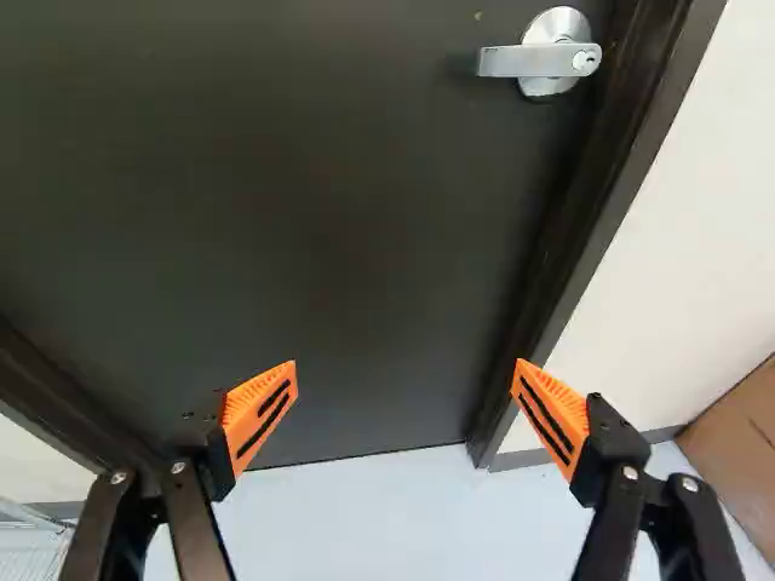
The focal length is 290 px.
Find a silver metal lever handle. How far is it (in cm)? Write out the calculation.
Pixel: (552, 59)
Endpoints: (478, 59), (601, 59)
Span in pixels = 601 − 478 = 123 px
Actual span ≈ 12.0 cm
Distance = focal length × actual span ÷ span in pixels = 290 × 12.0 ÷ 123 = 28.3 cm
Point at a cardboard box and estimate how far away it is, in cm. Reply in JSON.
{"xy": [722, 447], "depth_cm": 76.4}
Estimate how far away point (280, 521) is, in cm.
78.1
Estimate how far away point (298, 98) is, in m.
0.32
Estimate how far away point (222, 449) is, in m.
0.12
